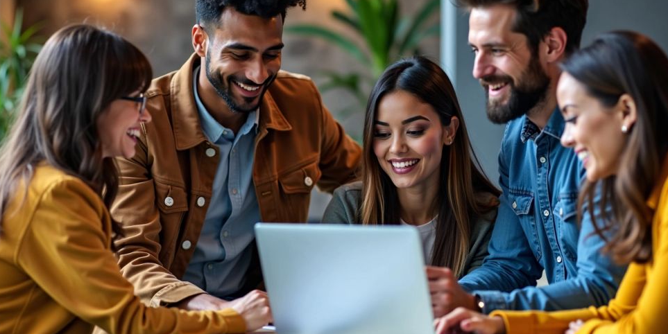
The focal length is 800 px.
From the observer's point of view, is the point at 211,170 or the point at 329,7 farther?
the point at 329,7

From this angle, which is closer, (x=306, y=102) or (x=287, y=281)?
(x=287, y=281)

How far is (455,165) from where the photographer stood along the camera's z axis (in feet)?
7.44

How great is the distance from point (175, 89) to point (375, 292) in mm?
1172

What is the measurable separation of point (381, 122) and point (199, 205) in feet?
1.85

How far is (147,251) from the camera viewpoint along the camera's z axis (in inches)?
84.8

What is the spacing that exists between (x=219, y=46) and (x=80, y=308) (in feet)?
3.01

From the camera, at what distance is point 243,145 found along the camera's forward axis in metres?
2.38

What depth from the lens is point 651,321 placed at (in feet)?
4.43

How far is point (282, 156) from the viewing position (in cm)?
245

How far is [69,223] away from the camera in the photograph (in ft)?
4.95

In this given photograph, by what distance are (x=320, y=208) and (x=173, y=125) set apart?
3.66m

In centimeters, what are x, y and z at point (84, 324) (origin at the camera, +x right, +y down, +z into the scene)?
(-51, 33, 166)

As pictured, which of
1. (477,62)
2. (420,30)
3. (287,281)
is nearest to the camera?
(287,281)

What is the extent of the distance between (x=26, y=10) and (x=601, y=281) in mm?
4966

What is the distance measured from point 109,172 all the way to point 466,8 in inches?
36.9

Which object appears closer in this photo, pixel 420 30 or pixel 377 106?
pixel 377 106

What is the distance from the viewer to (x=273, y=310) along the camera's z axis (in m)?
1.54

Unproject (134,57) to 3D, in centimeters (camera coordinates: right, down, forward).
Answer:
(-41, -23, 167)

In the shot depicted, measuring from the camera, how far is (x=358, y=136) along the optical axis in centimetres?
548

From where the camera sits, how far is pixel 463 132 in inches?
89.6

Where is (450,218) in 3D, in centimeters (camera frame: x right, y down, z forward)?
(32, 14, 224)

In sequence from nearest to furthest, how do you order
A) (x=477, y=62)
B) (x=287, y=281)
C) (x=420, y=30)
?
(x=287, y=281) → (x=477, y=62) → (x=420, y=30)
